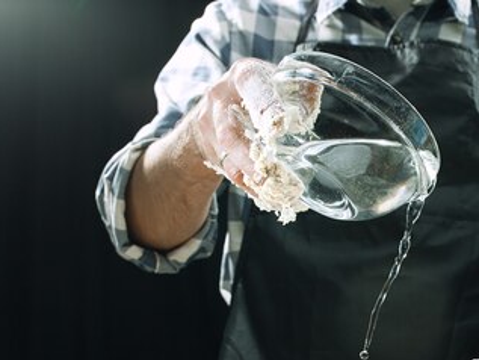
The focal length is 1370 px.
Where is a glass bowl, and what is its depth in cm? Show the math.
Pixel: (352, 139)
Endpoints: (284, 58), (408, 203)
Size in pixels = √((408 - 284)² + (203 - 58)²) = 191 px
True size ≈ 15.5 cm
Distance from the camera = focal length × true size / size in pixels = 1370 × 15.5 / 191 = 111.2 cm
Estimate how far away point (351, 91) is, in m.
1.073
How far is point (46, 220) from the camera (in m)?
2.101
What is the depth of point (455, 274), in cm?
150.7
